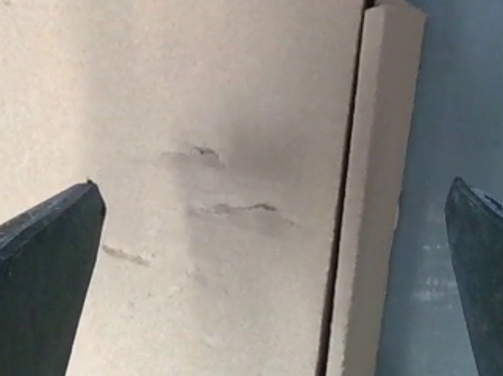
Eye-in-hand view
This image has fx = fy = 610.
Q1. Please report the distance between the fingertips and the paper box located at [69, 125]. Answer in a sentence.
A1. The gap is 7.8 centimetres.

